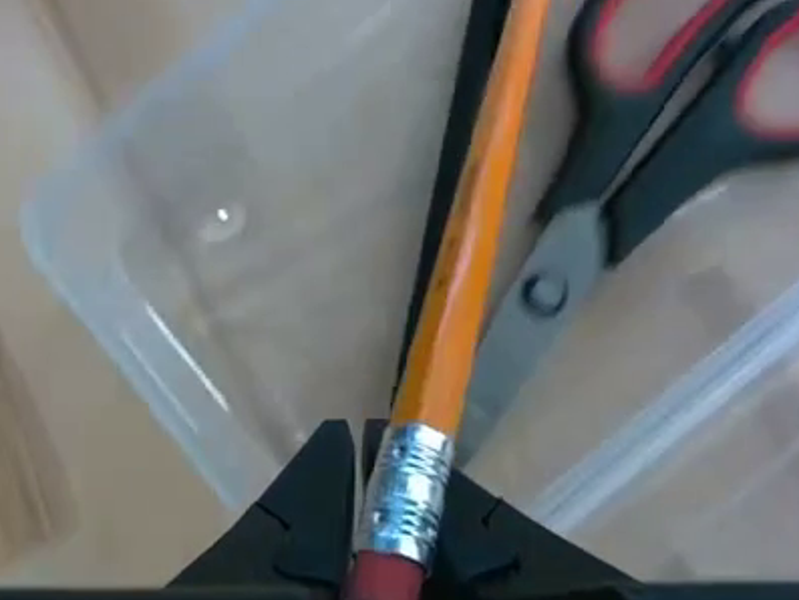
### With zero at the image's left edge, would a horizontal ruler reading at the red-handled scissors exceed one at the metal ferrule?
yes

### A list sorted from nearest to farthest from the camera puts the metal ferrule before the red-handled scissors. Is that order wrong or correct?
correct

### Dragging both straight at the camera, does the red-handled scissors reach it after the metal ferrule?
yes

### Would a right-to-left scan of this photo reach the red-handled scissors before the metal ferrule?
yes

